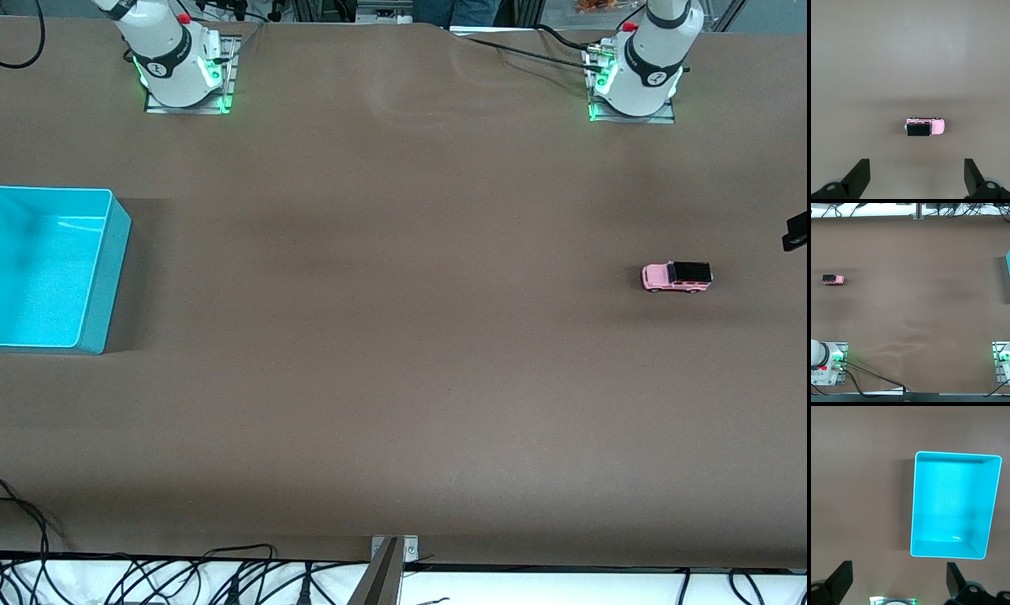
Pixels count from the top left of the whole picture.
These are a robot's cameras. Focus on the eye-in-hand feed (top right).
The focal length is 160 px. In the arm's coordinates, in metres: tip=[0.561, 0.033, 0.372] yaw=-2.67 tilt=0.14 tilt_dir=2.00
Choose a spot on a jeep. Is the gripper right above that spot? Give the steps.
Jeep: at (925, 127)
Going straight down, the gripper lands at: (924, 94)
Gap right in the image ≈ 0.001 m
Gap up in the image ≈ -0.098 m
Image right, in the arm's axes = (cos(yaw), sin(yaw)) = (cos(-2.67), sin(-2.67)) = (-0.891, -0.454)
Image up, in the arm's axes = (-sin(yaw), cos(yaw)) = (0.454, -0.891)
Move = gap right × image right + gap up × image up = 0.001 × (-0.891, -0.454) + (-0.098) × (0.454, -0.891) = (-0.045, 0.087) m
New position = tip + move = (0.561, 0.033) + (-0.045, 0.087) = (0.516, 0.120) m
Length of the move = √((-0.045)² + 0.087²) = 0.098 m
Lined up (within 0.02 m)? 0.098 ≥ 0.02, so no
